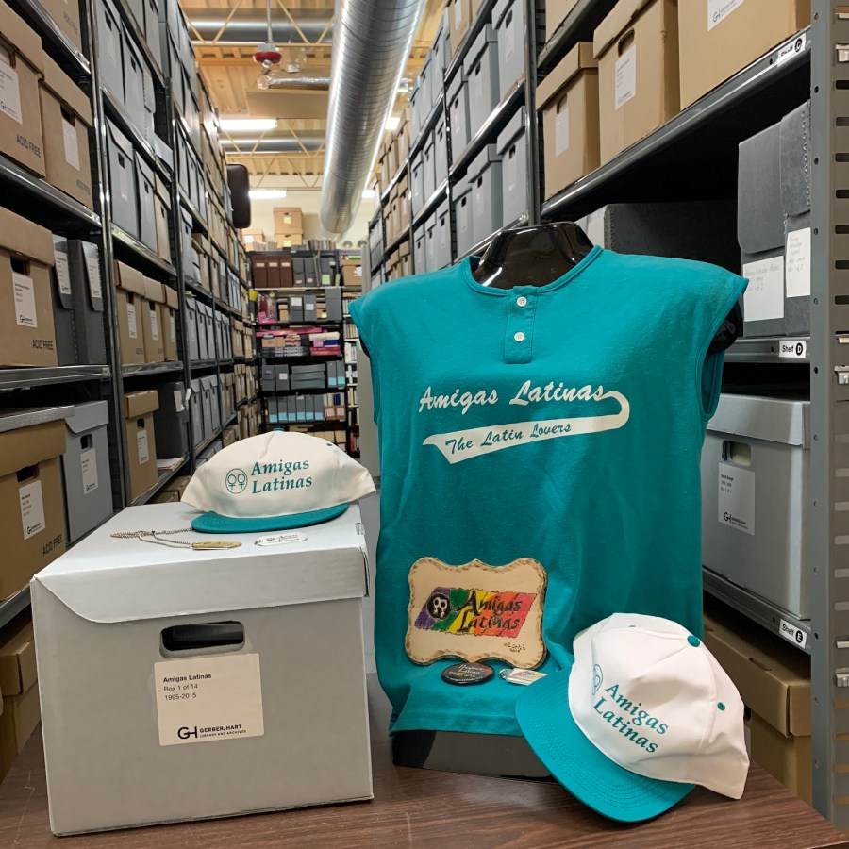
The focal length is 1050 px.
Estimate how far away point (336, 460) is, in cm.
117.7
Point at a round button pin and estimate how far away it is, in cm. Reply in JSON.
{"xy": [467, 674], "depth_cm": 112.6}
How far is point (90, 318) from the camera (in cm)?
215.2
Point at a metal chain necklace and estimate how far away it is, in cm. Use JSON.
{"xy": [175, 542], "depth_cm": 108.1}
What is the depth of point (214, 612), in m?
1.006
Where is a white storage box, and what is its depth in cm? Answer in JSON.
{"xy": [226, 667], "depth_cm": 101.4}
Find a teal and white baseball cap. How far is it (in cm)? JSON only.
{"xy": [637, 719], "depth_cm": 99.1}
